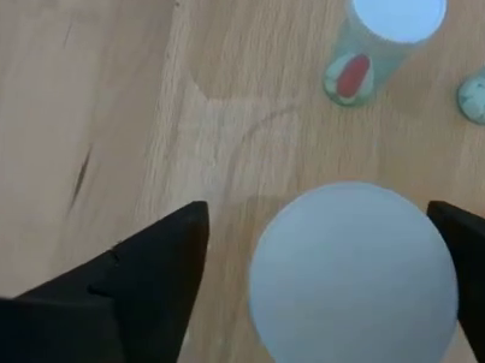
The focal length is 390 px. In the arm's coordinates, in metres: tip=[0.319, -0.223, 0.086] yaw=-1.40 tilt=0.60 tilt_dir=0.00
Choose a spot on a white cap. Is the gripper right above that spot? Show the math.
White cap: pixel (354, 284)
Where the gripper would land: (315, 223)
Offset right in the picture ~ 0.002 m
Offset up in the picture ~ -0.014 m
Picture right, in the arm's axes = (cos(yaw), sin(yaw)) = (cos(-1.40), sin(-1.40)) = (0.170, -0.985)
Picture up, in the arm's axes = (-sin(yaw), cos(yaw)) = (0.985, 0.170)
Move = offset right * picture right + offset up * picture up = 0.002 * (0.170, -0.985) + (-0.014) * (0.985, 0.170) = (-0.013, -0.004) m
Target = tip + move = (0.319, -0.223) + (-0.013, -0.004) = (0.306, -0.227) m
Distance to move = sqrt((-0.013)**2 + (-0.004)**2) = 0.014 m
Lined up (within 0.02 m)? 0.014 < 0.02, so yes
